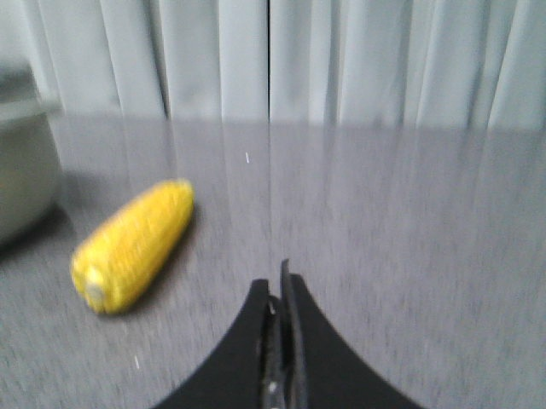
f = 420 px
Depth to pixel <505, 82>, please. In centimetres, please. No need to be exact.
Roughly 72 centimetres from the viewpoint.
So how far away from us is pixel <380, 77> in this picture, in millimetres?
Roughly 738 millimetres from the viewpoint.
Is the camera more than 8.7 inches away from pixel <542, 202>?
yes
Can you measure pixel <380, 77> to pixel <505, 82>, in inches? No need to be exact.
It's about 8 inches.
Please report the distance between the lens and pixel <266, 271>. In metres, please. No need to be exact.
Roughly 0.35 metres.
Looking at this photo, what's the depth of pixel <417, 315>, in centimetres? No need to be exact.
Roughly 30 centimetres.
